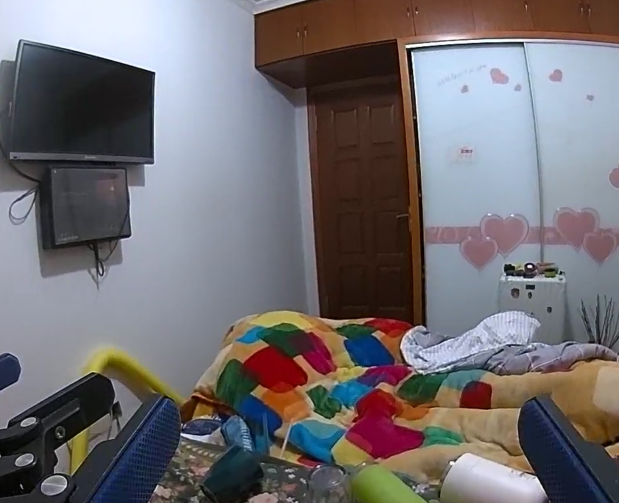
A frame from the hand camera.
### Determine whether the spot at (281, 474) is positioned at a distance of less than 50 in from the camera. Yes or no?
Yes.

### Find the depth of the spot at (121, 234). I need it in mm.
About 1525 mm.

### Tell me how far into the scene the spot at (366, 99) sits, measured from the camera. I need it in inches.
About 118.4 in.

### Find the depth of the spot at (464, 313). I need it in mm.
About 2261 mm.

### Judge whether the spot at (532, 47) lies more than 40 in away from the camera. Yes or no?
Yes.

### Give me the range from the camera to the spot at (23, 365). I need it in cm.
About 112.0 cm.

